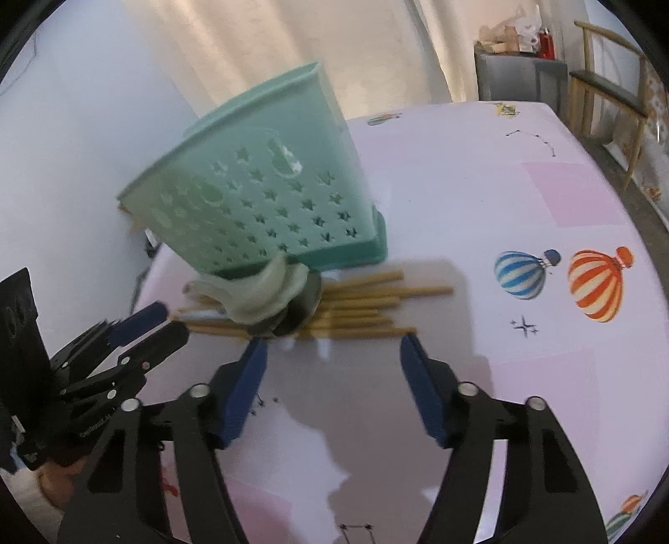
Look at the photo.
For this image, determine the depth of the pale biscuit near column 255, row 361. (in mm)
Not found.
Point to the mint-green utensil holder.
column 267, row 201
Find the tablecloth and give the pixel.
column 543, row 188
